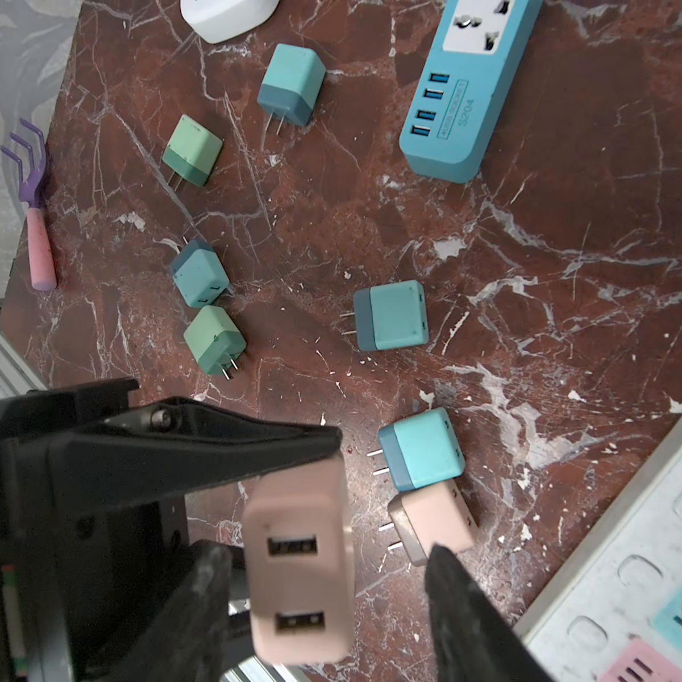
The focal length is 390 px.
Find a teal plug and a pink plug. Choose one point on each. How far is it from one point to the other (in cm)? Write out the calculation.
Teal plug: pixel (424, 452), depth ≈ 25.0 cm
Pink plug: pixel (299, 568), depth ≈ 9.5 cm
Difference across the image ≈ 7.3 cm
Depth difference = 25.0 − 9.5 = 15.5 cm
Distance = √(difference across the image² + depth difference²) = √(7.3² + 15.5²) = 17.1 cm
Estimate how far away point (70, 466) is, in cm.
10.4
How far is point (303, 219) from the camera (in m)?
0.33
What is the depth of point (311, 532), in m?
0.10
